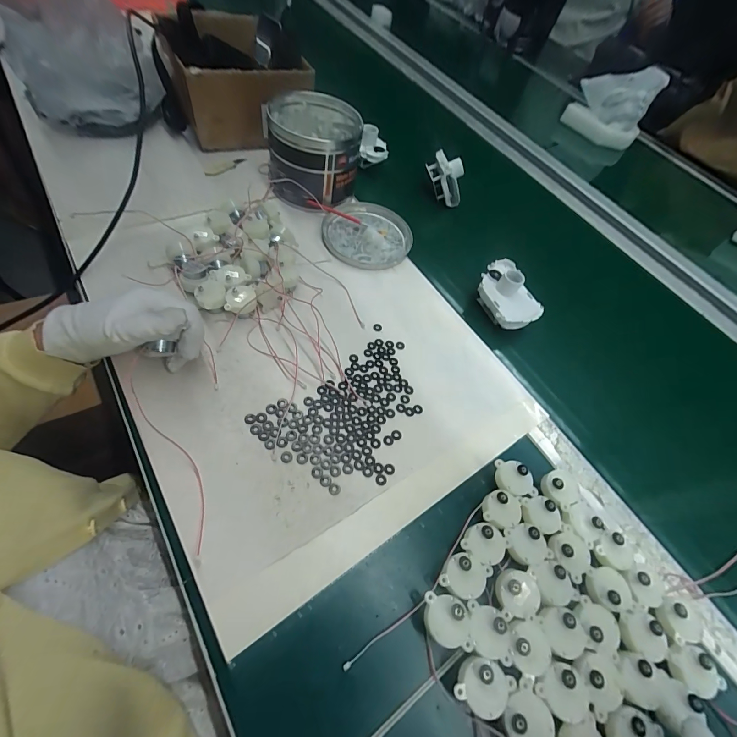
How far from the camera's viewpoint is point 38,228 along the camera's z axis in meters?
1.158

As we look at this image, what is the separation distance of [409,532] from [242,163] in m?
0.570

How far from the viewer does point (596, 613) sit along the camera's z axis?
0.276m

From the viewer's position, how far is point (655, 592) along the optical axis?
0.965ft

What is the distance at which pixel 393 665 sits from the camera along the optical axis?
10.15 inches

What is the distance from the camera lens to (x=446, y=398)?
0.386 m

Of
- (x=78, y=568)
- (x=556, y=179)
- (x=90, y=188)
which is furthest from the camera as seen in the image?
(x=556, y=179)

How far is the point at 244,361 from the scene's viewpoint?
36.4 centimetres

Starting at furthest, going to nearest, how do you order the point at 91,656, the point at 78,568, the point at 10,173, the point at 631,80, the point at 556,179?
1. the point at 10,173
2. the point at 631,80
3. the point at 556,179
4. the point at 78,568
5. the point at 91,656

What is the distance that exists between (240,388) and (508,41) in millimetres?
1589

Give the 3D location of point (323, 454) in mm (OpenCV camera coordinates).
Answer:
(-43, 83, 329)

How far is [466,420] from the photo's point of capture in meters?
0.378

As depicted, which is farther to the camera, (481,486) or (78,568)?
(481,486)

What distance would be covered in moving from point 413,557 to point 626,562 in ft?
0.621

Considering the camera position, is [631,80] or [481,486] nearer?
[481,486]

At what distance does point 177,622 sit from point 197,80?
1.978 feet

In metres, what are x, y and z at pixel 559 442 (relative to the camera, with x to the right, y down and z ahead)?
(0.215, 0.084, 0.384)

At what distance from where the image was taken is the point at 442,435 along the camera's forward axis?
36.4cm

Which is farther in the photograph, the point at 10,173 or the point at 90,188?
the point at 10,173

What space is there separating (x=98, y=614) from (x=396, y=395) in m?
0.293

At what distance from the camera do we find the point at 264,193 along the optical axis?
505 mm

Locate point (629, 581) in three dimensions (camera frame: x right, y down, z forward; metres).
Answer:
(0.227, 0.185, 0.296)

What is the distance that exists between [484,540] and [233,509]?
215 mm
